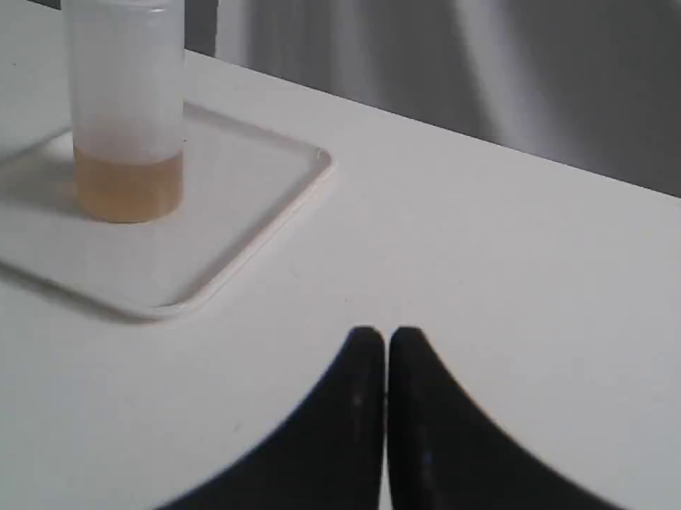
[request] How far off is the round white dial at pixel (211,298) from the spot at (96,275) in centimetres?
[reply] not visible
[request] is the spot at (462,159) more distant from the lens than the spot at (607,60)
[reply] nope
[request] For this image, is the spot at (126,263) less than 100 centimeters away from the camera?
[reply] yep
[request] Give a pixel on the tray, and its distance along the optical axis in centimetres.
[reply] (230,233), 45.6 centimeters
